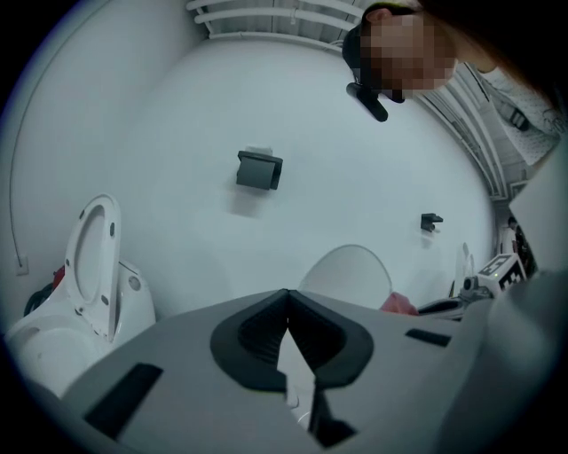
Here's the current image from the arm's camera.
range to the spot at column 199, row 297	52 cm
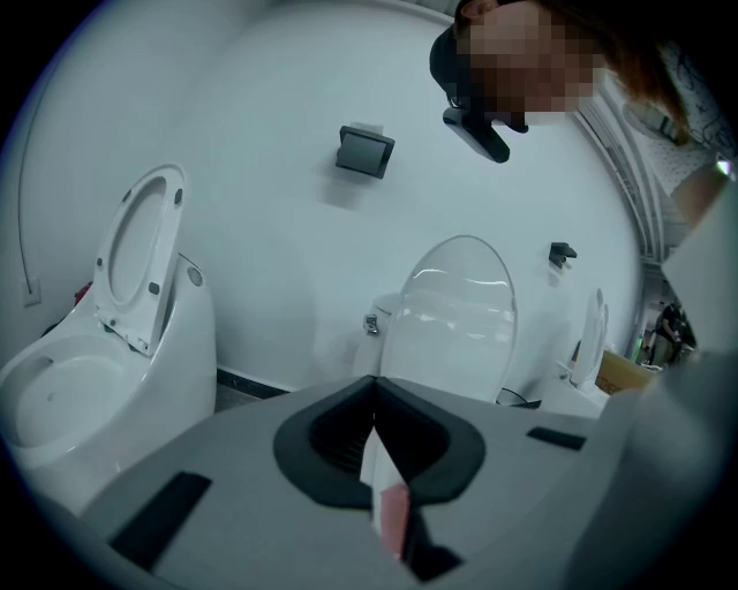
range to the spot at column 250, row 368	63 cm
